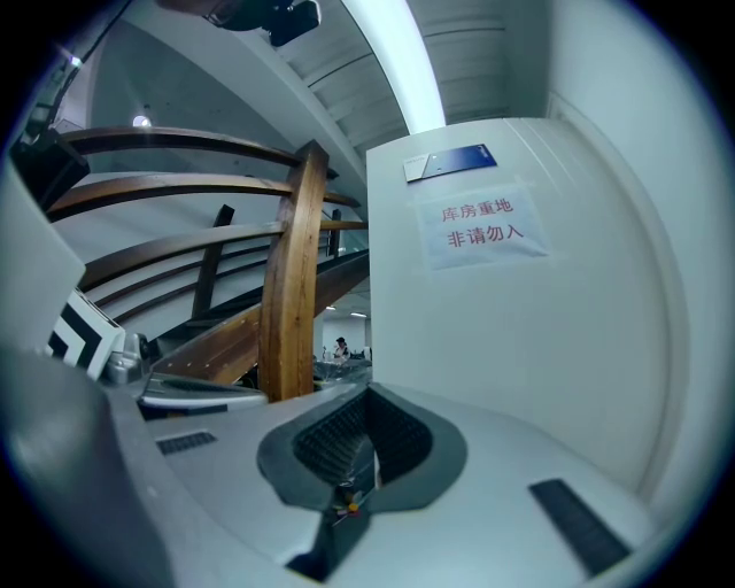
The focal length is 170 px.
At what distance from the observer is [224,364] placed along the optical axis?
1.466ft

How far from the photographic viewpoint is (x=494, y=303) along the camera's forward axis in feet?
1.047

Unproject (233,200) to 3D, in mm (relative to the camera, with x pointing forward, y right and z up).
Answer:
(1549, -1547, 1096)

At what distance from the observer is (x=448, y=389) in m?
0.324

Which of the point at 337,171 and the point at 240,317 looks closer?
the point at 240,317

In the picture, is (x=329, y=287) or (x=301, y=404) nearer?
(x=301, y=404)

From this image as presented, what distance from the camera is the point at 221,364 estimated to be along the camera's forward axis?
1.431 ft

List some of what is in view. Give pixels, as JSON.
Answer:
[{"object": "thin pale key", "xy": [377, 474]}]

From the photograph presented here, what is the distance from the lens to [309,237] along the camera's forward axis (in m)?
0.688

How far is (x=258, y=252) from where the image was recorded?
6.107ft

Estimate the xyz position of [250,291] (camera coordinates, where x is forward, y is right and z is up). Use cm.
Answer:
(164.7, -125.4, 4.9)

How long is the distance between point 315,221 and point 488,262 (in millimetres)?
690

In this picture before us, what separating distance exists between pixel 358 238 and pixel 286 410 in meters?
3.407

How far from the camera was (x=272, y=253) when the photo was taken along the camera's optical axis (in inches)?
25.08

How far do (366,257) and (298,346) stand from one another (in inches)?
44.83

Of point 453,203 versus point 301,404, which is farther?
point 453,203

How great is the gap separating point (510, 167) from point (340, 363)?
1.376 metres

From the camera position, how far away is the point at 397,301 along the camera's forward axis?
0.415 metres
